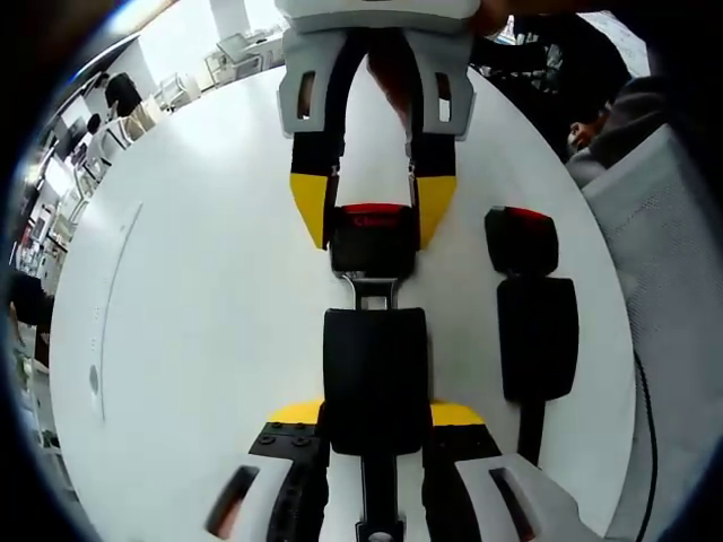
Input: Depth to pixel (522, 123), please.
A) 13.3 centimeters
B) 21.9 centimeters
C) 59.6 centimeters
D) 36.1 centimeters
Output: B
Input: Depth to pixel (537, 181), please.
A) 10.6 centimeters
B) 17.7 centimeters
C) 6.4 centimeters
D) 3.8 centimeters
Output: B
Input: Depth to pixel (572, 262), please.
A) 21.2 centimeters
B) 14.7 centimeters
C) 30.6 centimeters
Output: B
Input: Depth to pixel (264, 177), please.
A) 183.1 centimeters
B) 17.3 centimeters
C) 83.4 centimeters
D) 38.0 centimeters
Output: B
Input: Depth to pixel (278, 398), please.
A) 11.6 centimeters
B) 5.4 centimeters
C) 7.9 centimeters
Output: A
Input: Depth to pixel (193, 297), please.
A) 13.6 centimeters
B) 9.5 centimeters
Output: A
